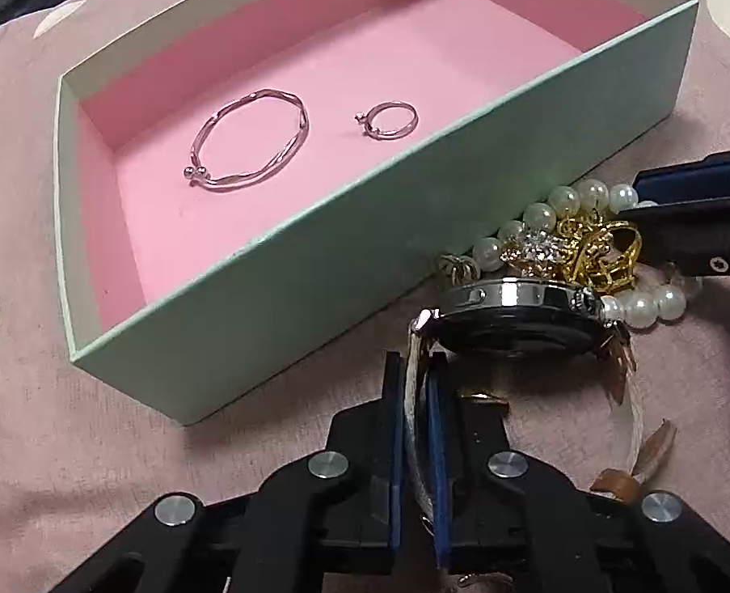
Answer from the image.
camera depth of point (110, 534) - 4.3 inches
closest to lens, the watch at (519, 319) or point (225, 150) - the watch at (519, 319)
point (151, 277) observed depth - 6.4 inches
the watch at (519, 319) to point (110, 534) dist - 4.6 inches
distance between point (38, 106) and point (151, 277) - 7.1 inches
